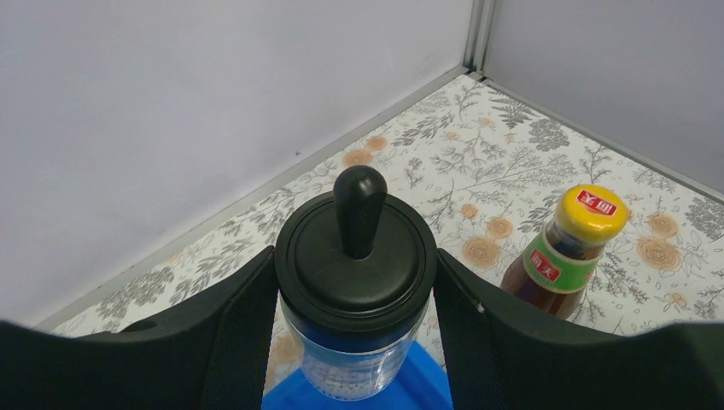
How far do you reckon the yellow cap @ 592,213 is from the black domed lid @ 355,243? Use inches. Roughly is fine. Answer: 6
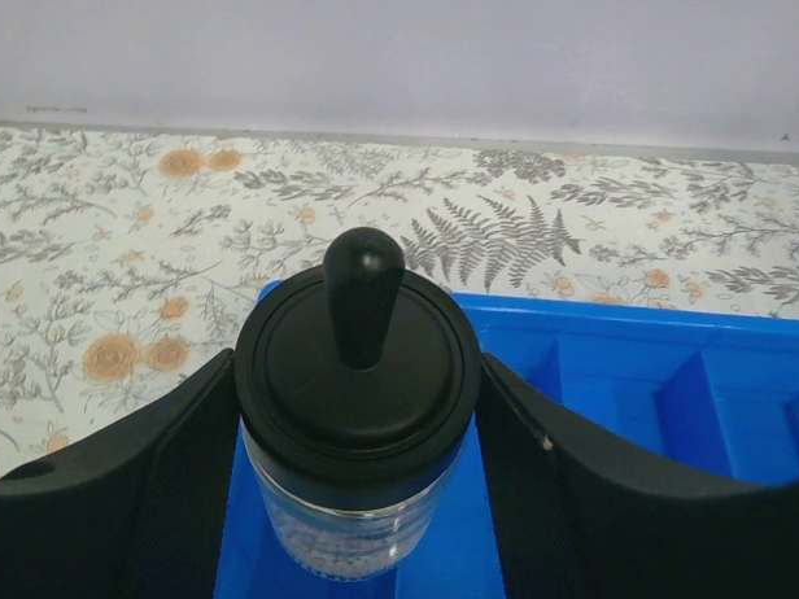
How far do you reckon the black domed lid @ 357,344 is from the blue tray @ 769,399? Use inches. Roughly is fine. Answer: 14
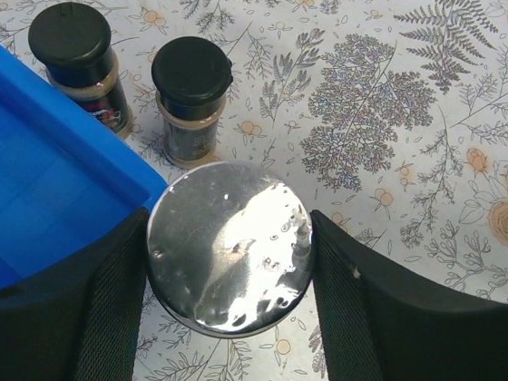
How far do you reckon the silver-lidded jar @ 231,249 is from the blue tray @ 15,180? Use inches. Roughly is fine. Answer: 9
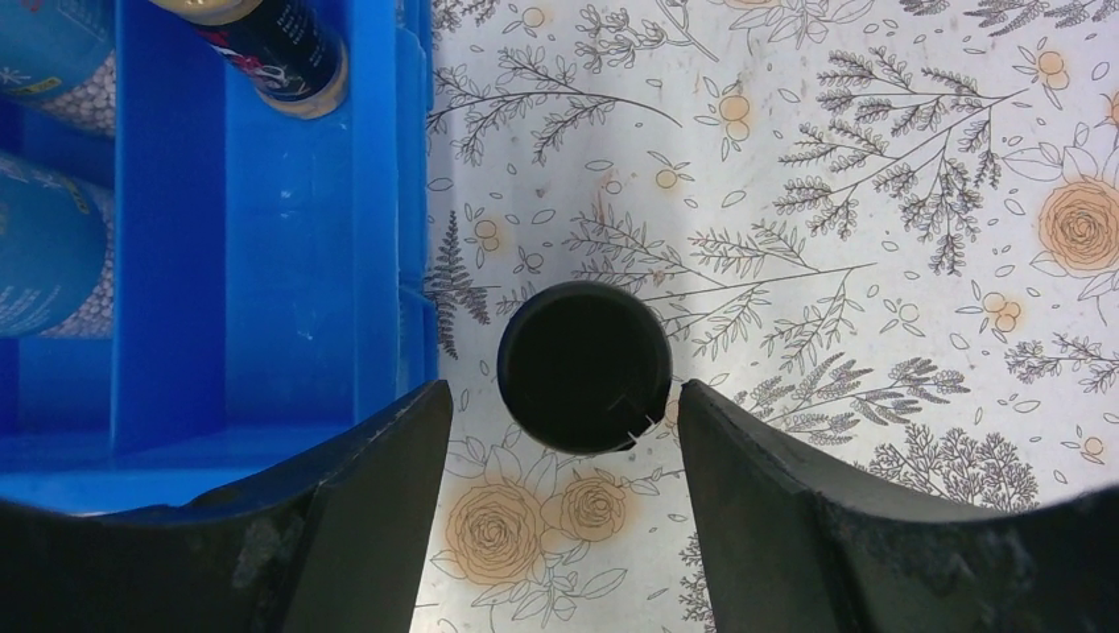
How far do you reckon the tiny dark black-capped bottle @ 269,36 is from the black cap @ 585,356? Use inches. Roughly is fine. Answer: 6
